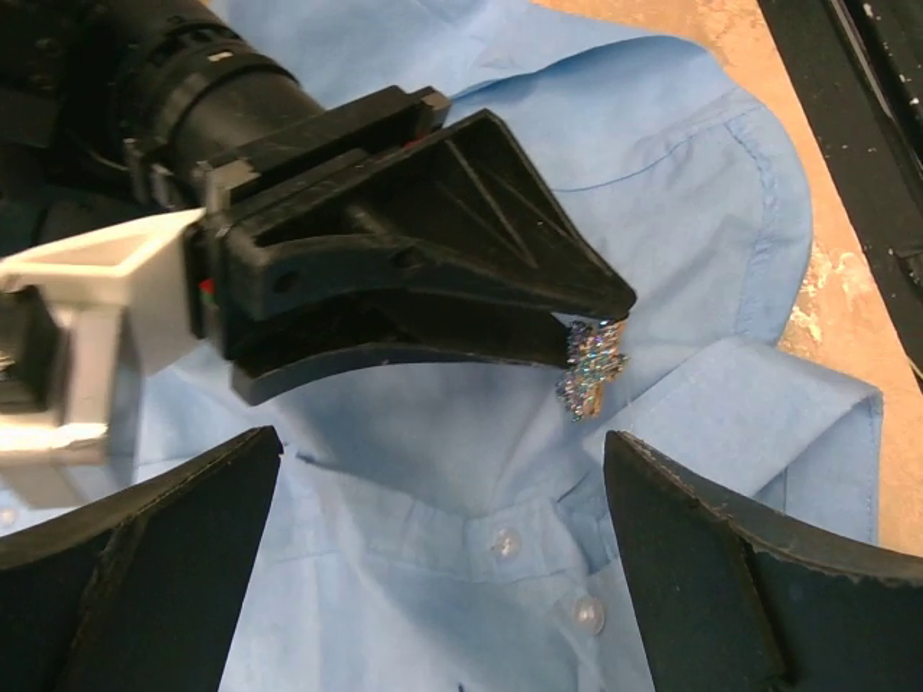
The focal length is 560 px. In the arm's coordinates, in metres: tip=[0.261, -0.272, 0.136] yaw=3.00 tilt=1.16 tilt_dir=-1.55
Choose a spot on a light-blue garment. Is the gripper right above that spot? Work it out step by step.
Light-blue garment: at (440, 555)
Where the gripper would land: (529, 473)
Gap right in the image ≈ -0.031 m
Gap up in the image ≈ -0.034 m
Image right, in the arm's axes = (cos(yaw), sin(yaw)) = (cos(3.00), sin(3.00)) = (-0.990, 0.141)
Image up, in the arm's axes = (-sin(yaw), cos(yaw)) = (-0.141, -0.990)
Move = gap right × image right + gap up × image up = -0.031 × (-0.990, 0.141) + (-0.034) × (-0.141, -0.990) = (0.035, 0.029) m
New position = tip + move = (0.261, -0.272) + (0.035, 0.029) = (0.296, -0.243) m
Length of the move = √(0.035² + 0.029²) = 0.045 m
Lined up (within 0.02 m)? 0.045 ≥ 0.02, so no
